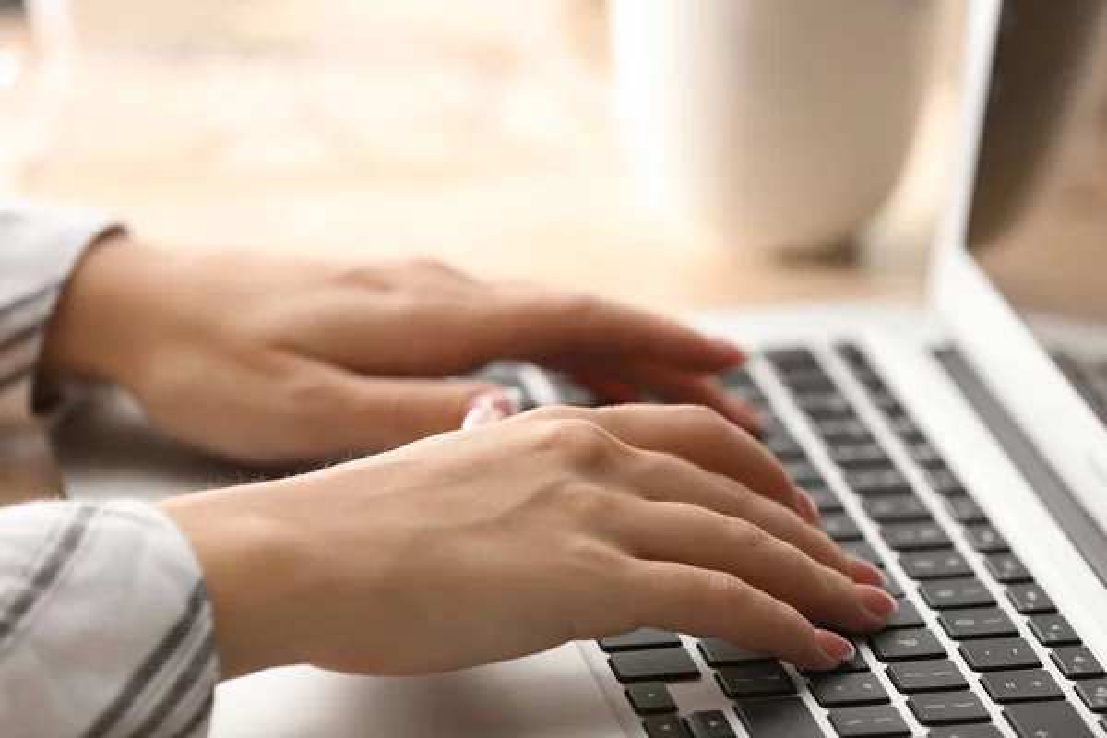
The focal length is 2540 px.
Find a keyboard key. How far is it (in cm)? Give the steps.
Pixel: (999, 655)
Endpoints: (958, 650), (1037, 657)
Size in the image = √((1037 − 958)² + (657 − 650)²) = 79 px
True size ≈ 1.6 cm
Depth = focal length × true size / size in the image = 2540 × 1.6 / 79 = 51.4 cm
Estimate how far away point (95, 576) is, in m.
0.471
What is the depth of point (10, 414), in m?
0.598
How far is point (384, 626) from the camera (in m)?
0.485
